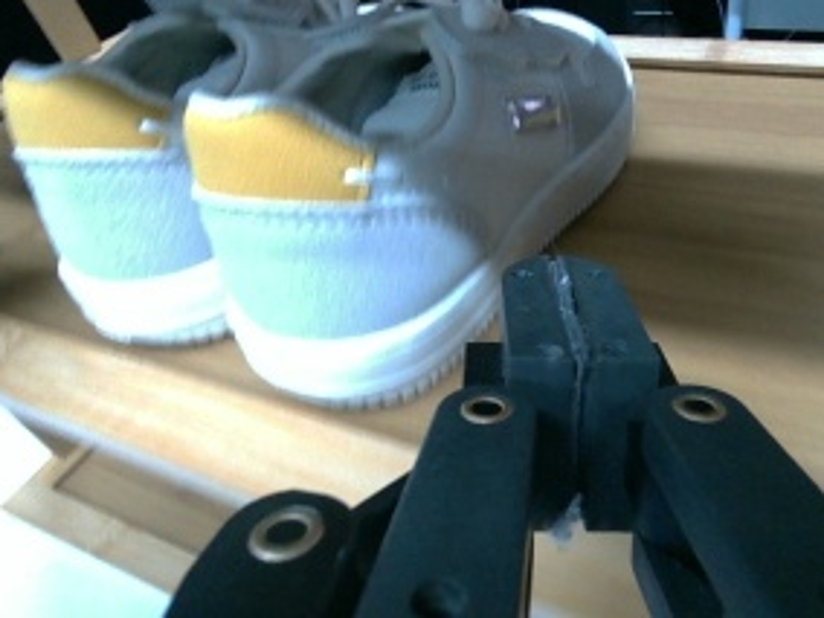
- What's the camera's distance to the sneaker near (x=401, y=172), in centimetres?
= 11.5
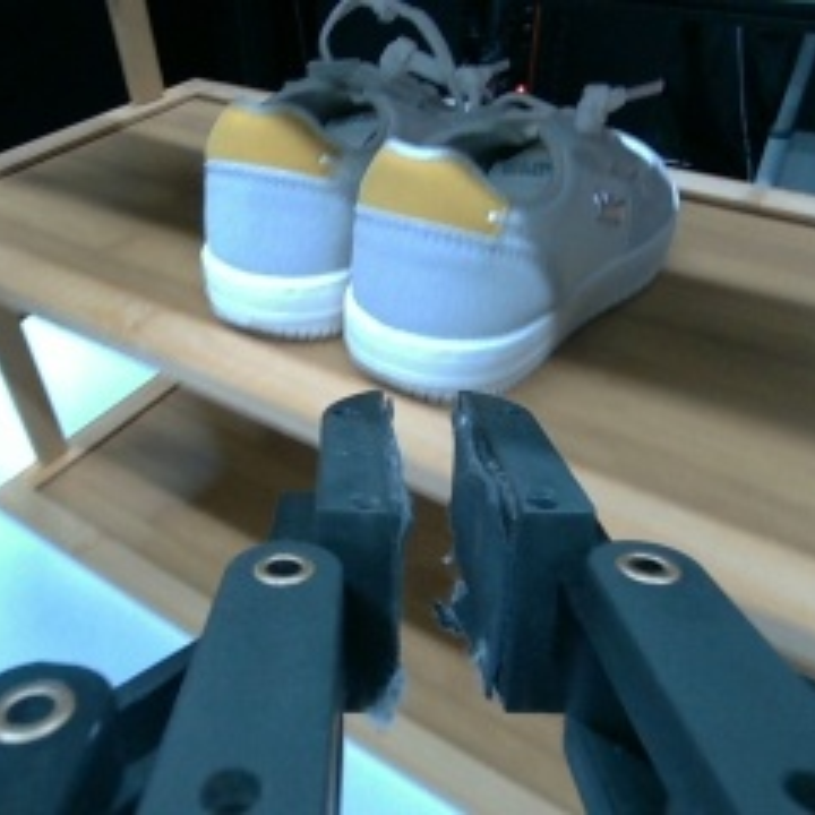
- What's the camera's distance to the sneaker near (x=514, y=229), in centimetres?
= 18.7
